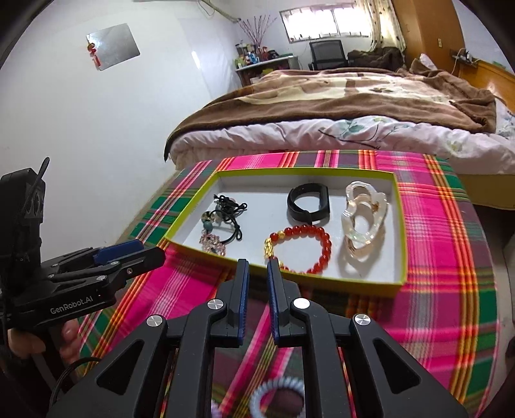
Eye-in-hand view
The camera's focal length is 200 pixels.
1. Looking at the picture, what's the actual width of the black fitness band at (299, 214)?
5.2 centimetres.
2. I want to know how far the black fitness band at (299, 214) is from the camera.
22.8 centimetres.
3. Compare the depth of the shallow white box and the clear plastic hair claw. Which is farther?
The shallow white box.
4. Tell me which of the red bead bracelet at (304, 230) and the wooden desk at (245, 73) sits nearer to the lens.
The red bead bracelet.
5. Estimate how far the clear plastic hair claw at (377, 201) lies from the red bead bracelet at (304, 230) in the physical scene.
8.9 centimetres.
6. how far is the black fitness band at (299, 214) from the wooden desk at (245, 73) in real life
270.9 centimetres.
